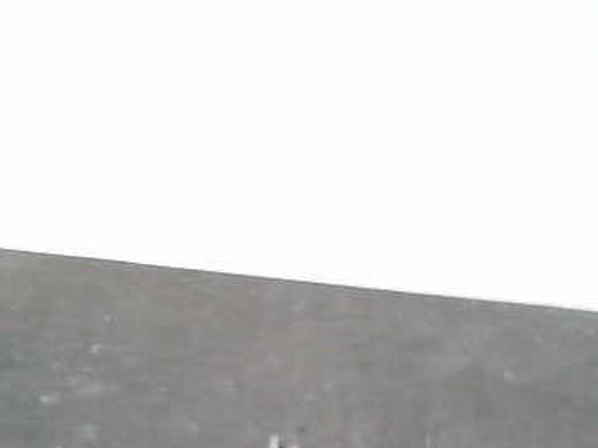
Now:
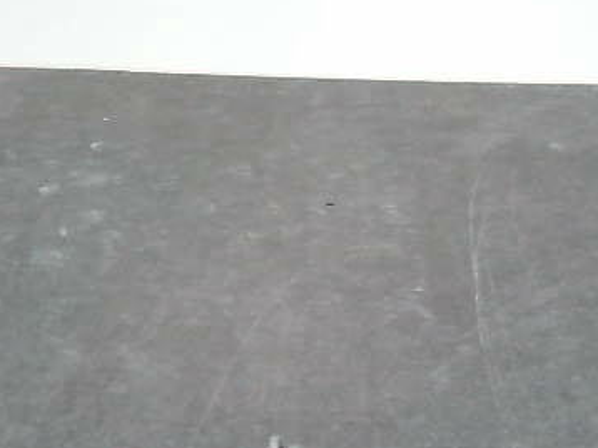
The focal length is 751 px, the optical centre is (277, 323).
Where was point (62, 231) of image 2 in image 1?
out of view
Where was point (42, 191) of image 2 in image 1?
[43, 401]
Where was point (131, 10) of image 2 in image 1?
[139, 213]
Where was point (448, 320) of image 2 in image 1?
out of view
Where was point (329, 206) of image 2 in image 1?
[301, 433]
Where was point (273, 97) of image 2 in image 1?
[260, 301]
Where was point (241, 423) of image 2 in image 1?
out of view
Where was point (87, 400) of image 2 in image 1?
out of view
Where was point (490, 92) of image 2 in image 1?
[456, 308]
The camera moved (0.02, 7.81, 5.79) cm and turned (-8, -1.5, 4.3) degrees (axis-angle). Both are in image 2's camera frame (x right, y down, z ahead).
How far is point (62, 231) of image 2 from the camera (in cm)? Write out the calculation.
Match in image 1: out of view, so can't triangulate
Depth by eye ≈ 44.9 cm
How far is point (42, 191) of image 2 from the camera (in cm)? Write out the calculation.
Match in image 1: (43, 401)
Lens distortion: small
With the camera's turn undone = (43, 401) rotated by (8, 1.5, -4.3) degrees = (68, 312)
Shift in y = 312 − 191 = 121 px
Pixels from centre = 312 − 323 = -11 px
Depth = (focal length × move down − pixels from centre × move ahead) / shift = (751 × 7.81 − (-11) × 5.79) / 121 = (5865.31 − (-63.69)) / 121 = 5929 / 121 = 49.0 cm
